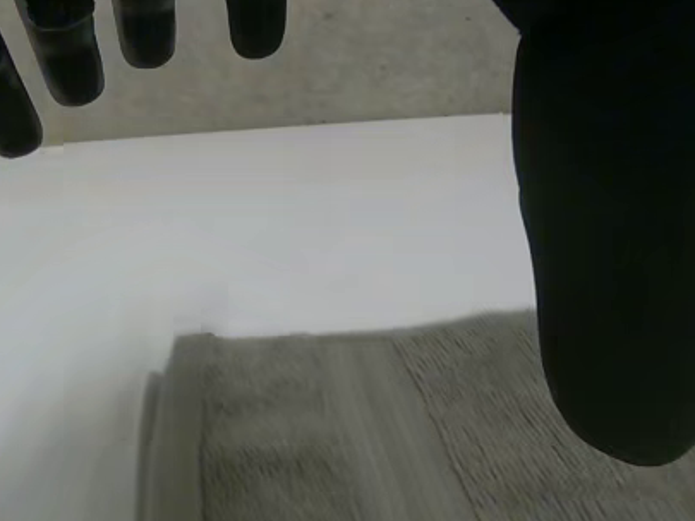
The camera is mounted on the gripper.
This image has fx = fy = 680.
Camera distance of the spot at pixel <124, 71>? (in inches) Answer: It's about 24.5 inches away.
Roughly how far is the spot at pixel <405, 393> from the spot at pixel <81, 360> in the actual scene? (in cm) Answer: 15.5 centimetres or so.
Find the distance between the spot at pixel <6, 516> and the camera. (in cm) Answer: The spot at pixel <6, 516> sits about 22.5 centimetres away.
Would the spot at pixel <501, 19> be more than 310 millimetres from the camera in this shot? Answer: yes
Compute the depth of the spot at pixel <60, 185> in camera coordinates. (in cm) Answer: Looks like 53.5 centimetres.
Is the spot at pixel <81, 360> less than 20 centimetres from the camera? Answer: no
